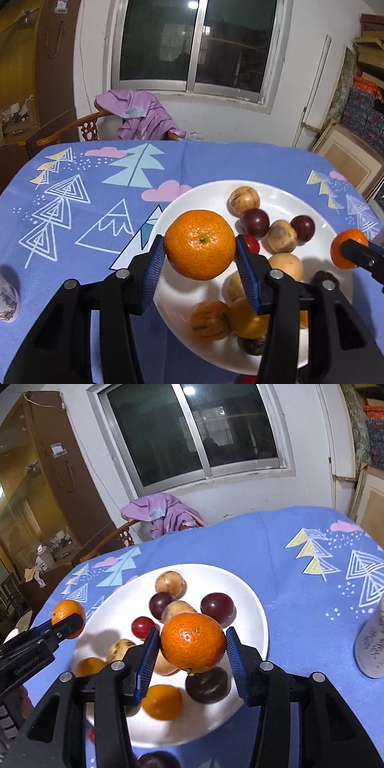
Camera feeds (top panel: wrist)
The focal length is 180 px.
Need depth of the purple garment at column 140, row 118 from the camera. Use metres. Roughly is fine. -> approx. 0.81 metres
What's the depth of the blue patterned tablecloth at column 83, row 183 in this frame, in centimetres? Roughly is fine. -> approx. 27 centimetres
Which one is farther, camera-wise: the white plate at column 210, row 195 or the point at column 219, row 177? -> the point at column 219, row 177
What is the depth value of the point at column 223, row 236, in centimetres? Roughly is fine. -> approx. 10 centimetres
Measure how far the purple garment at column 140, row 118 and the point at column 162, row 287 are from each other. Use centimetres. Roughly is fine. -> approx. 83 centimetres
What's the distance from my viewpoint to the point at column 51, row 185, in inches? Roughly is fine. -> approx. 10 inches
